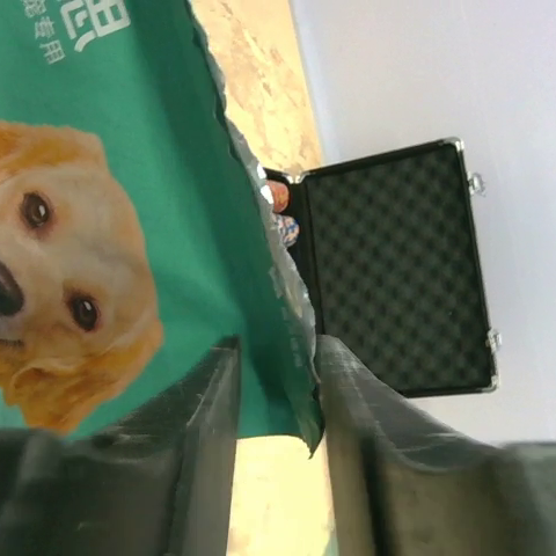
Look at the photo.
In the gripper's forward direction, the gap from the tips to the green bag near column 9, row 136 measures 2.8in.
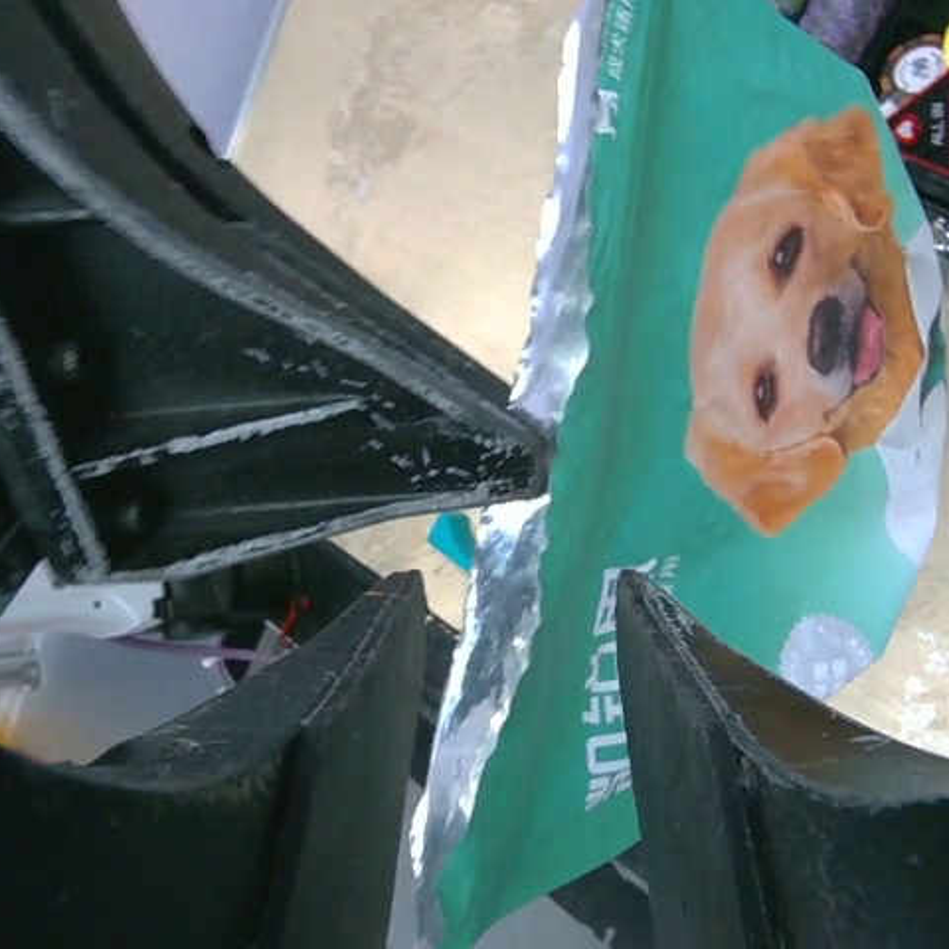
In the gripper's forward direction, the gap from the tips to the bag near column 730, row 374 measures 3.4in.
